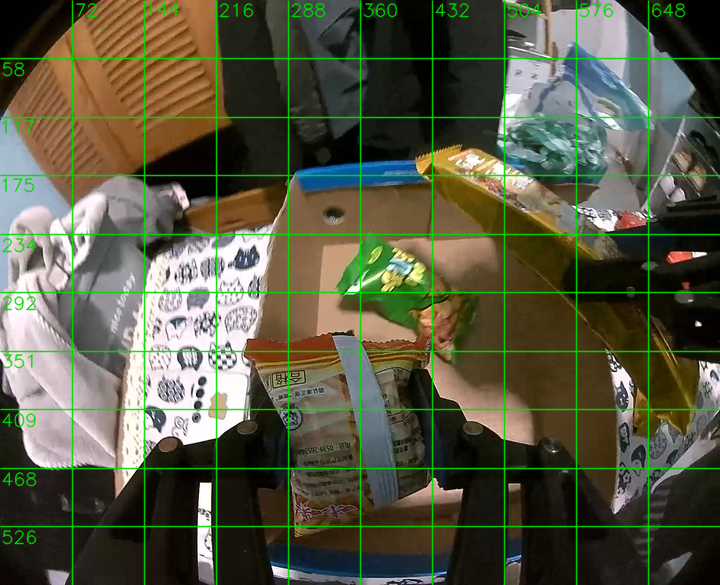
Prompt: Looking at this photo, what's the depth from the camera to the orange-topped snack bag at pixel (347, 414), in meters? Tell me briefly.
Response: Estimated at 0.082m.

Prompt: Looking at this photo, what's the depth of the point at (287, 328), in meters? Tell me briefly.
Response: About 0.205m.

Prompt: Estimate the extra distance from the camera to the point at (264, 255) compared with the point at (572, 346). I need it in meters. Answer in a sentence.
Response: It's 0.174m deeper.

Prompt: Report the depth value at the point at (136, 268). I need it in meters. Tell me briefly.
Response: 0.341m, roughly.

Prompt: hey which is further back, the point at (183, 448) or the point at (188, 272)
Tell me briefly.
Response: The point at (188, 272), I'd say.

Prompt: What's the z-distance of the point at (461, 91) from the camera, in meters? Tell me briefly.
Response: Estimated at 0.315m.

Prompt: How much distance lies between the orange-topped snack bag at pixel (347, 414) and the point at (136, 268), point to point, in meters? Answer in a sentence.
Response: I get 0.451m.

